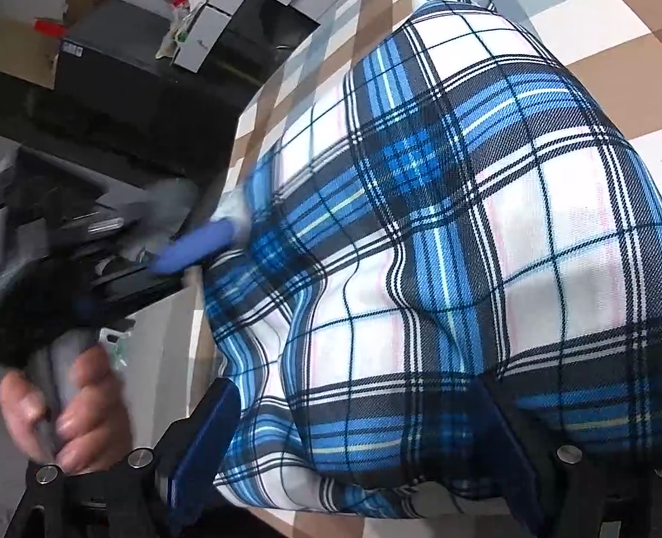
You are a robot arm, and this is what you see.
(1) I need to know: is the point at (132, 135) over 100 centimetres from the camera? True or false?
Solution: True.
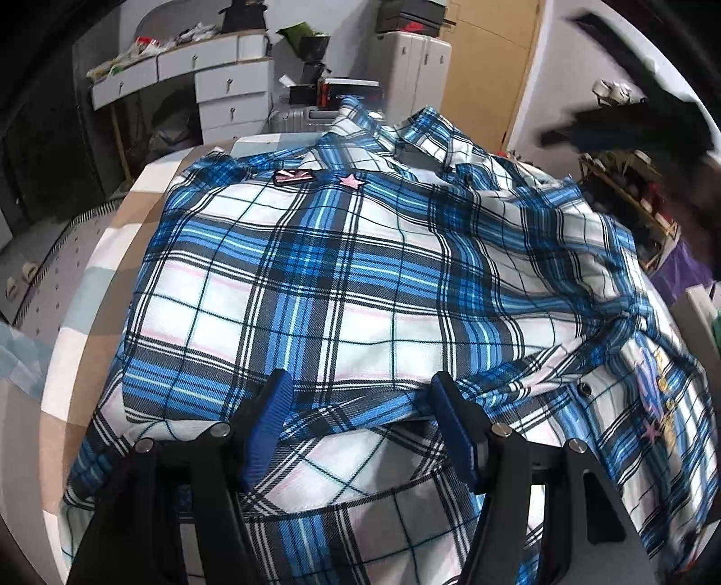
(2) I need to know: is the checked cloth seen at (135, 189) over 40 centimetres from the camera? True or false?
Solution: False.
